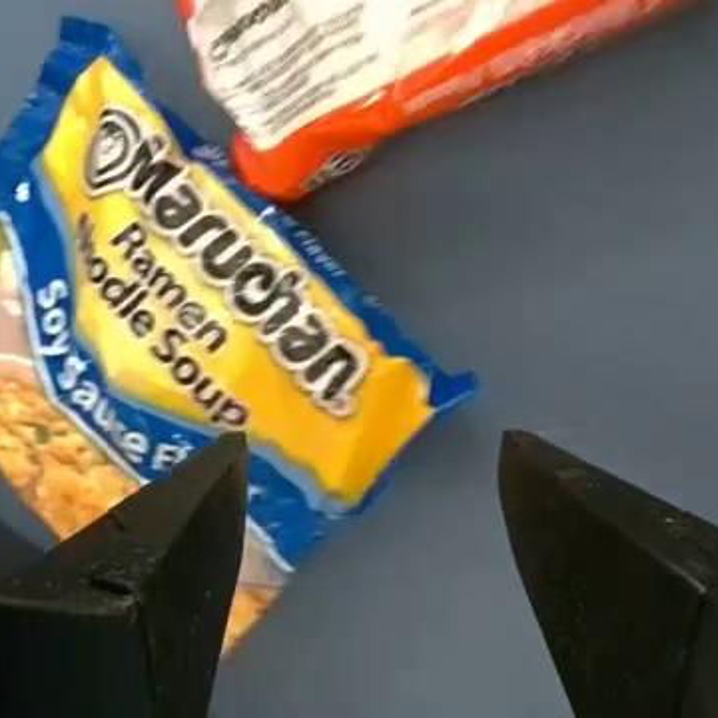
Question: what's the forward distance to the red-orange packet at (389, 58) from the fingertips along the gripper's axis
(in millimetres) No need to be exact. Number only.
Answer: 40

Question: Which way, up or down in the wrist camera picture, should the jaws move so they point straight at the red-orange packet at (389, 58)?
Answer: up

